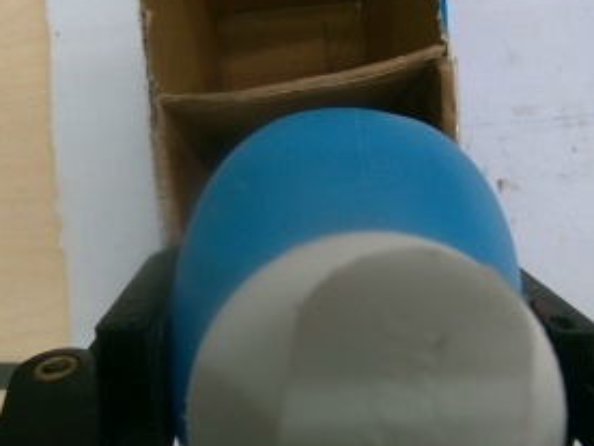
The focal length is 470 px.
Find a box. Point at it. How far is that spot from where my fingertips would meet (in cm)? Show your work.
Where the fingertips would meet: pixel (317, 277), depth ≈ 11.4 cm
Box: pixel (263, 52), depth ≈ 31.2 cm
Ahead = object depth - fingertip depth = 31.2 - 11.4 = 19.8 cm
Right of the fingertips ≈ -1.9 cm
Down from the fingertips ≈ -13.7 cm
Straight-line distance = √(ahead² + right² + down²) = √(19.8² + (-1.9)² + (-13.7)²) = 24.2 cm
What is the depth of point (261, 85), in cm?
31.3
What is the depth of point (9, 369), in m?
0.359
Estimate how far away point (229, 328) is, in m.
0.063
